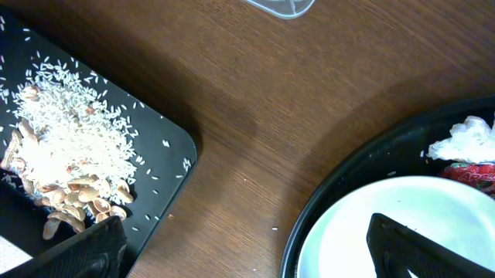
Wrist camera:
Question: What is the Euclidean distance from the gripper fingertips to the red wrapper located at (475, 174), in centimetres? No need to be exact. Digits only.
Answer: 21

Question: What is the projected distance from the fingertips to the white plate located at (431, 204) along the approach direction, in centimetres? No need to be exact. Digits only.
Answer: 10

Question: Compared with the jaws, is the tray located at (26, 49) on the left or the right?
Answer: left

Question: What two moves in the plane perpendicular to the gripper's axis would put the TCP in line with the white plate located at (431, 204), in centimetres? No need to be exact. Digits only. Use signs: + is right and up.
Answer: 16, -7

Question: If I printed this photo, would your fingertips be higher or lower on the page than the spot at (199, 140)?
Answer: lower

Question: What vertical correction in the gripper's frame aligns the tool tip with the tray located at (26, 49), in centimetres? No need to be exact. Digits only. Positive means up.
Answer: 4

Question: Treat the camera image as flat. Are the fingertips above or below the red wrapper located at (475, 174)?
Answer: below

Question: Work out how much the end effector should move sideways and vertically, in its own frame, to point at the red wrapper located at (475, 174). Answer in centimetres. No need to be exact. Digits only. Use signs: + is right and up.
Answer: 18, -4

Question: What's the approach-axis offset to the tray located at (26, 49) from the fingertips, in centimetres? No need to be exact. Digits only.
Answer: 19

